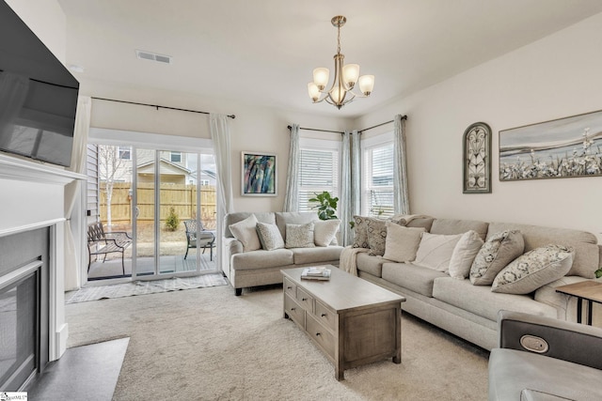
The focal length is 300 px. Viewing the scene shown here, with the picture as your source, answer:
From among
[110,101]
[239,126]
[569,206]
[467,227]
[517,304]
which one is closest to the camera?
[517,304]

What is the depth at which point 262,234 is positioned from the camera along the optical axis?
4.04 meters

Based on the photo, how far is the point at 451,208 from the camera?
12.2ft

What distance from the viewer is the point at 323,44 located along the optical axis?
2902 mm

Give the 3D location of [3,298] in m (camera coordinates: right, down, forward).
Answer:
(-1.62, 0.53, 1.63)

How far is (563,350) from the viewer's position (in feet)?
4.60

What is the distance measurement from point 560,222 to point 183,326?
353 cm

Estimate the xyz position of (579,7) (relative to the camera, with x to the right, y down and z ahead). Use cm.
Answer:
(217, -150, 233)

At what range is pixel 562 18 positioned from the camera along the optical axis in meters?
2.47

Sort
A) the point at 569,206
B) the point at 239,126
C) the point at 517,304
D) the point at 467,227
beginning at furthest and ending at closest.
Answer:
the point at 239,126, the point at 467,227, the point at 569,206, the point at 517,304

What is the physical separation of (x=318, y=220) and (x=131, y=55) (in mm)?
3228

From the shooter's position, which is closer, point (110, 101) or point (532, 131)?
point (532, 131)

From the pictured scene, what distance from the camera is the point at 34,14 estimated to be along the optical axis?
6.31 ft

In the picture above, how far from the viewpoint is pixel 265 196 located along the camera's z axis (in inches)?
193

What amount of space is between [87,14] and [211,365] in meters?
2.93

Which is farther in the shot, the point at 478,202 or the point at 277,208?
the point at 277,208

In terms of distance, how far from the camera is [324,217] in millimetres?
5012

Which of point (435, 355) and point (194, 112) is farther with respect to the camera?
point (194, 112)

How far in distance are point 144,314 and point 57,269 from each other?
1074 mm

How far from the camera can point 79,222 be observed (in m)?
3.84

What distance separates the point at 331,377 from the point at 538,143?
278 centimetres

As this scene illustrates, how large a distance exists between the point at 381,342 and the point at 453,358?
612 mm

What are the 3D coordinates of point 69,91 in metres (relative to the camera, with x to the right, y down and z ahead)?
(-1.53, -0.72, 1.98)
